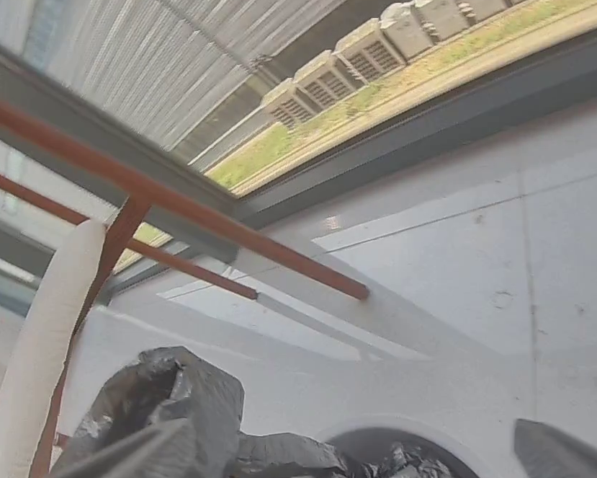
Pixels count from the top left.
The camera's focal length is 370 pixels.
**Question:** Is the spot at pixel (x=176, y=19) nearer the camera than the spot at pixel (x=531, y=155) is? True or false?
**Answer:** False.

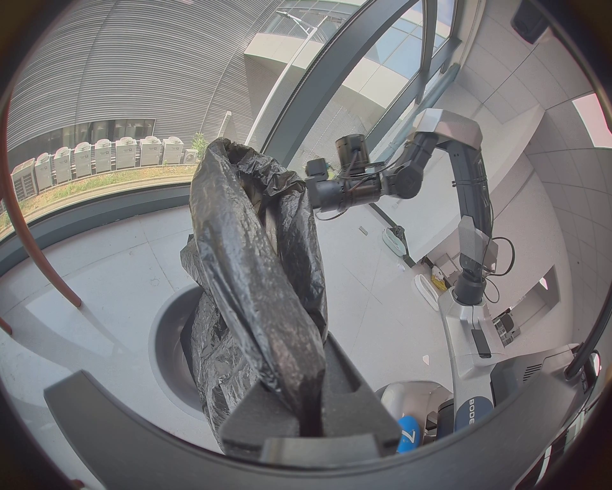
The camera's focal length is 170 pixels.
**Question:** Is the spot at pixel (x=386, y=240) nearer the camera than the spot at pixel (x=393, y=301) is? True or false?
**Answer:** False.

